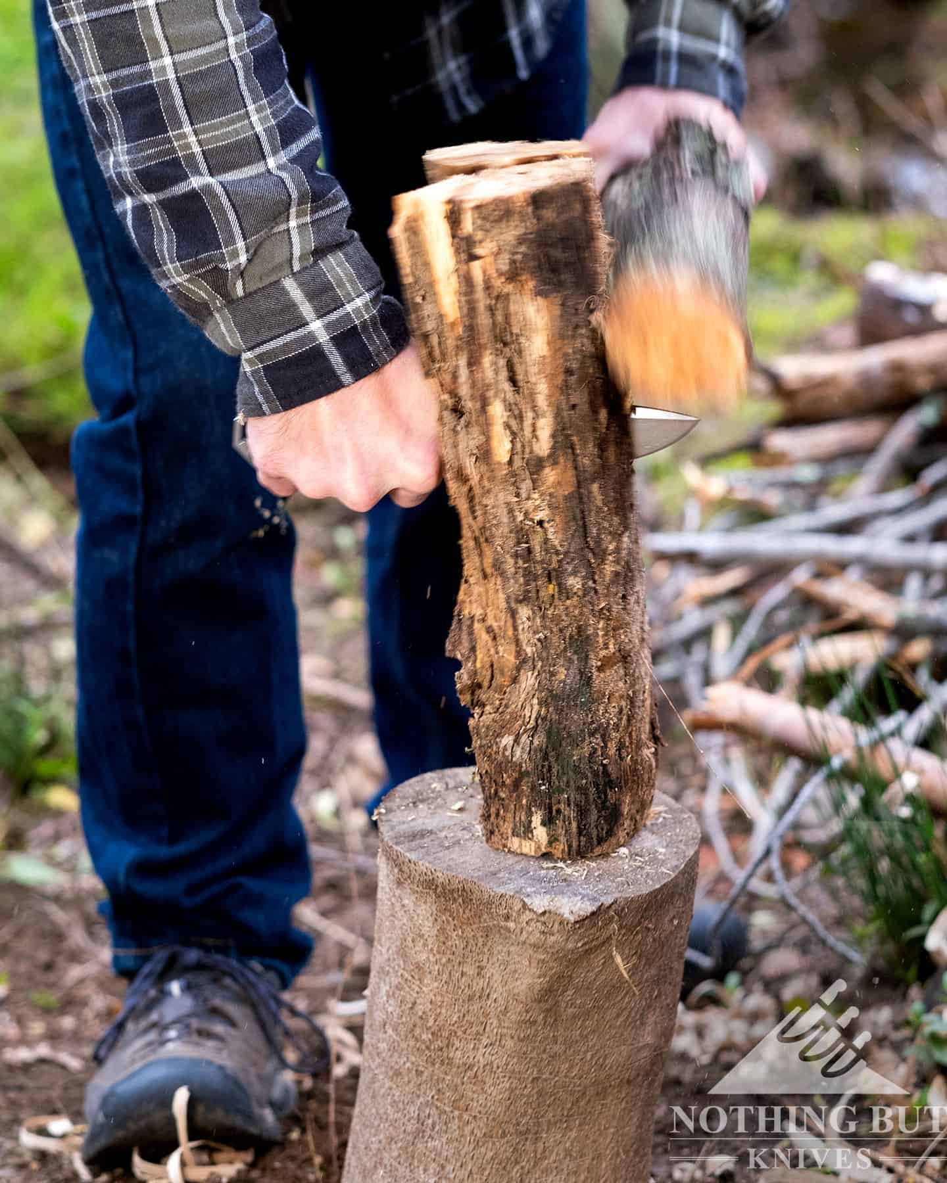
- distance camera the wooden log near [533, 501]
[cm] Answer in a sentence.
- Looking through the camera, the wooden log near [533, 501] is about 90.5 cm away.
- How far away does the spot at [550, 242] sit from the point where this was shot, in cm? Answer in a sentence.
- Along the camera's viewing axis, the spot at [550, 242] is 86.5 cm out.
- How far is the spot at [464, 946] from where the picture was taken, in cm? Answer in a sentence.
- The spot at [464, 946] is at a depth of 90.9 cm.
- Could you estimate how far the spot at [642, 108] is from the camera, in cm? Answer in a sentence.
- The spot at [642, 108] is at a depth of 109.8 cm.
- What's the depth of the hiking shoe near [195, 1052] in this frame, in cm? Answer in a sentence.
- Along the camera's viewing axis, the hiking shoe near [195, 1052] is 113.1 cm out.
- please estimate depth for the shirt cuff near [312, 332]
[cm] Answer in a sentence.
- The shirt cuff near [312, 332] is at a depth of 90.5 cm.
